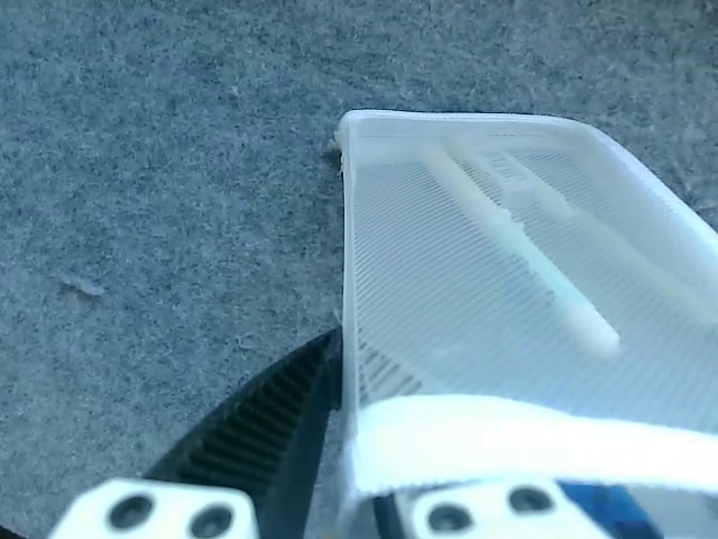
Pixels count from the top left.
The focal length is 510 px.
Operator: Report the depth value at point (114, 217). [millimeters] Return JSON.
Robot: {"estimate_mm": 256}
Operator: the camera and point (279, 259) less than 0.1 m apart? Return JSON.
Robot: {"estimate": false}
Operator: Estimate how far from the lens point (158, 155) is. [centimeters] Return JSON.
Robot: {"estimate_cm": 25.6}
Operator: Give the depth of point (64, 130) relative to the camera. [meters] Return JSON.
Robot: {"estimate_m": 0.256}
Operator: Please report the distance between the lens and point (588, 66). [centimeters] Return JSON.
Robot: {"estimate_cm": 25.0}
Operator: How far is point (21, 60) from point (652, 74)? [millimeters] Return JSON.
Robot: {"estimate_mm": 314}
